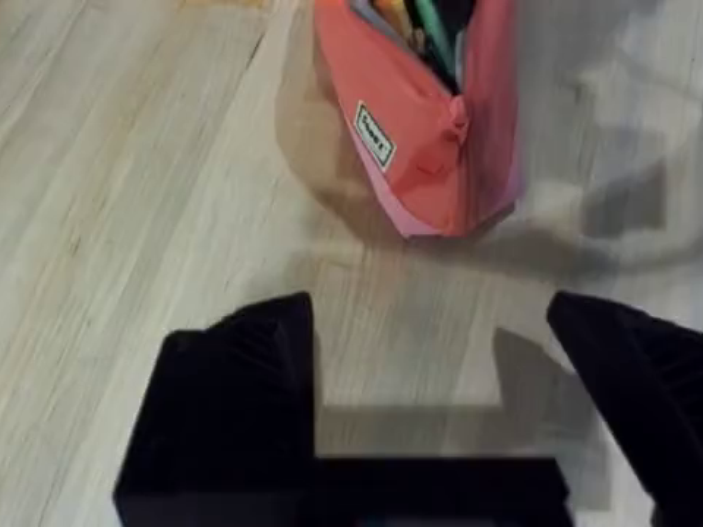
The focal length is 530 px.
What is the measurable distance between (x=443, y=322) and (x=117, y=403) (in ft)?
0.605

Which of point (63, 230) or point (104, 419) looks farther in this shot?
point (63, 230)

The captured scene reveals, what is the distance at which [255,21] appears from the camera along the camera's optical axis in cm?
37.0

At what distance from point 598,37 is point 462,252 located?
17.7cm

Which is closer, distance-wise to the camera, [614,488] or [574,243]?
[614,488]

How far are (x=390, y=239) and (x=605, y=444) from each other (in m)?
0.153

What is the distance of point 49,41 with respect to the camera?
368mm

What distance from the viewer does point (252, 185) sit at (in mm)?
327

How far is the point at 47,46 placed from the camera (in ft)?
1.203

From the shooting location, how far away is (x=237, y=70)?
356 mm

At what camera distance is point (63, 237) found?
0.317 m

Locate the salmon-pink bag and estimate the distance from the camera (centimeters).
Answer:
(416, 132), 25.9 centimeters

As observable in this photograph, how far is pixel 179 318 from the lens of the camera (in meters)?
0.299

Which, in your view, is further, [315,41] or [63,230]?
[315,41]

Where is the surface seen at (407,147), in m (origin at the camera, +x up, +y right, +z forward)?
(0.058, 0.028, 0.270)

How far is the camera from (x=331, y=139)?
0.337 metres

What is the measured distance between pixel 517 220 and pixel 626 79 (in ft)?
0.400

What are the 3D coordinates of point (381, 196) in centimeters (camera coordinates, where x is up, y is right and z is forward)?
(3.8, 1.7, 31.0)
